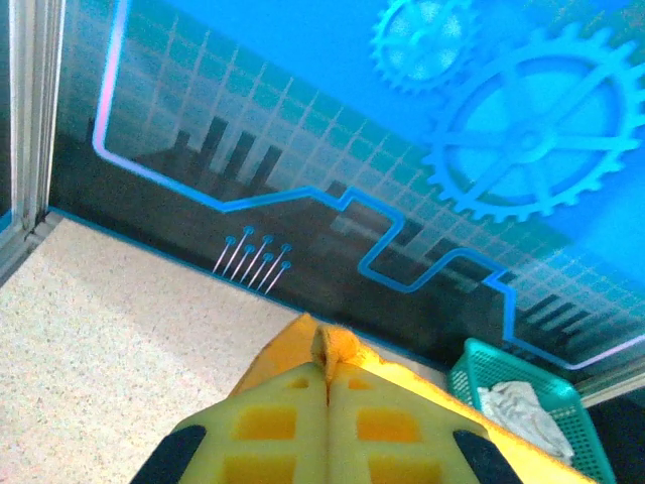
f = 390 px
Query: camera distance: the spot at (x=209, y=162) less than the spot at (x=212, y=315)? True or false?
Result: true
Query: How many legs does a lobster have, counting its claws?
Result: Ten
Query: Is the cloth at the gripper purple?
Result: No, the cloth at the gripper is orange.
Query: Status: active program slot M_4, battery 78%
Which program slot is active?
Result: M_4
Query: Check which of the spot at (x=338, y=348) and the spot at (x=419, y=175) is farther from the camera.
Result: spot at (x=419, y=175)
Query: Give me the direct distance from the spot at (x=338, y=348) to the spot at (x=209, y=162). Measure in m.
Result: 0.547
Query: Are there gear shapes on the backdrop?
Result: Yes, there are gear shapes on the blue backdrop.
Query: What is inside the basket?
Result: A crumpled whitish cloth is in the basket.
